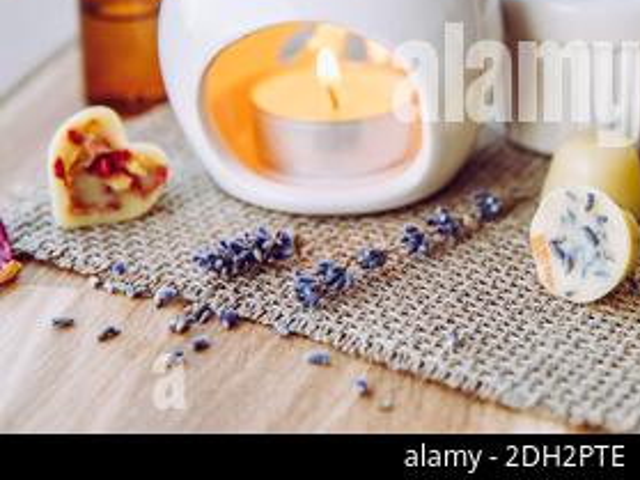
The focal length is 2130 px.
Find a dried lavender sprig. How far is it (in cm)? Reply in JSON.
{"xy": [246, 253], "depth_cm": 48.7}
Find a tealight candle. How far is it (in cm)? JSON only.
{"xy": [331, 118], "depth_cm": 51.9}
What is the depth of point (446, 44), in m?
0.501
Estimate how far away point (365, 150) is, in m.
0.521
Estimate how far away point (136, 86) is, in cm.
57.1
